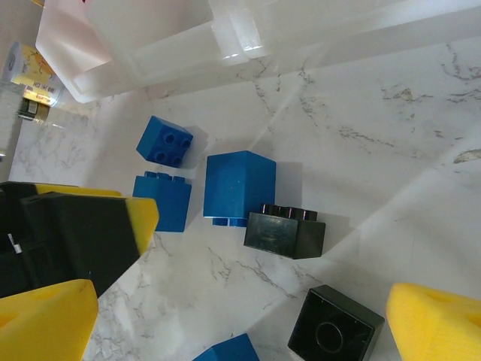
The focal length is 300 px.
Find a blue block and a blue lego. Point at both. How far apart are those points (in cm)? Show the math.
Blue block: at (164, 144), depth ≈ 22.9 cm
Blue lego: at (170, 192), depth ≈ 22.2 cm
Difference across the image ≈ 3.7 cm
Depth difference = 22.9 - 22.2 = 0.7 cm
Straight-line distance = sqrt(difference across the image^2 + depth difference^2) = sqrt(3.7^2 + 0.7^2) = 3.8 cm
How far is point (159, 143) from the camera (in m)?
0.226
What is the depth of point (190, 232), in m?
0.230
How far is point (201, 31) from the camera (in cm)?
18.8
